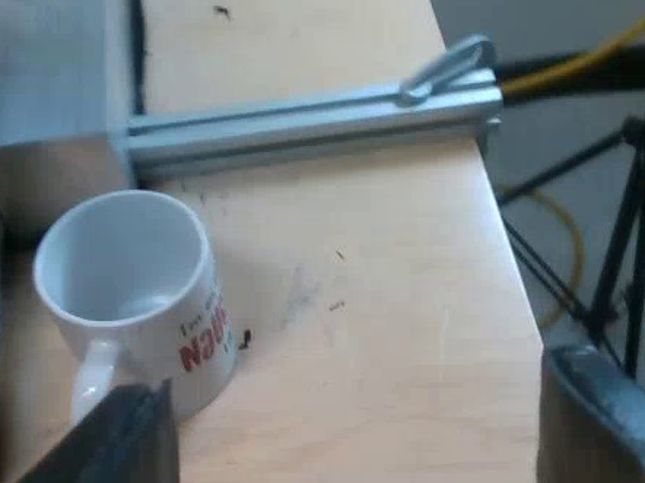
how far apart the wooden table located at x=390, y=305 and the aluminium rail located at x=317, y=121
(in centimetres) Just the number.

13.2

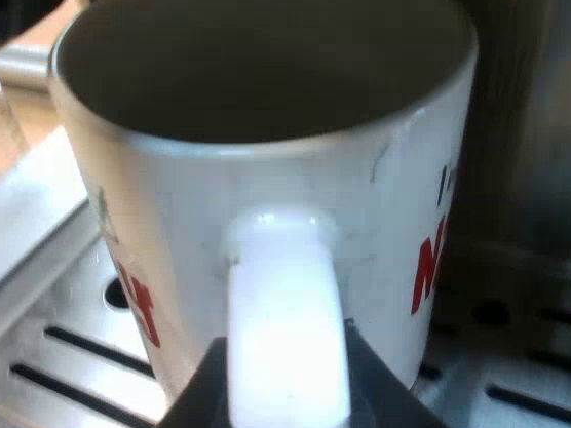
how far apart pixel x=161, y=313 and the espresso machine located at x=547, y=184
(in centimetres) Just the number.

11.1

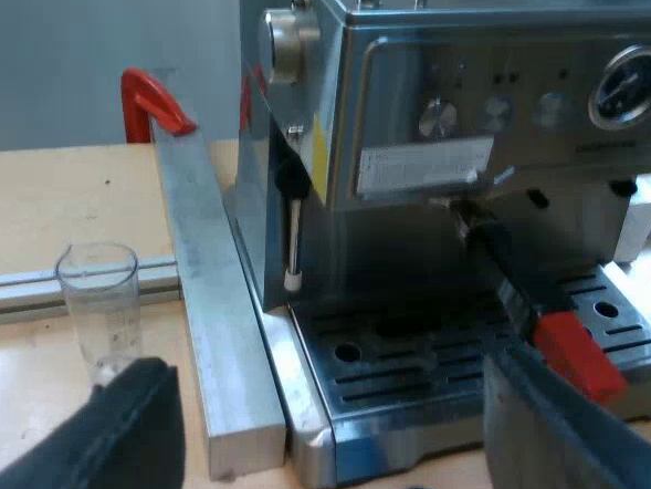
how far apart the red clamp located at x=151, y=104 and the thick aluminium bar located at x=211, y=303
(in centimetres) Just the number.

28.8

